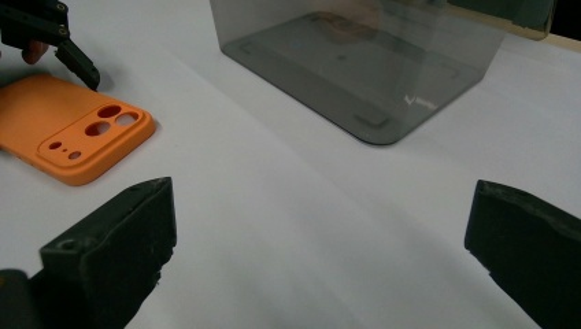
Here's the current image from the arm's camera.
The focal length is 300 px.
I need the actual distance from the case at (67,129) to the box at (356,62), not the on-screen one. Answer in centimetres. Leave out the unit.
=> 21
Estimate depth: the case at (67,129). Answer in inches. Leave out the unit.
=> 8
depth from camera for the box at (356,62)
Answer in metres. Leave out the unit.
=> 0.19
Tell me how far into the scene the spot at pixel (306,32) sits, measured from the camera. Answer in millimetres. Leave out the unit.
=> 206
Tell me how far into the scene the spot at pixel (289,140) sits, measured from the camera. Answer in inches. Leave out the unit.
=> 9
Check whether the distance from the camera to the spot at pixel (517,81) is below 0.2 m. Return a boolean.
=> false
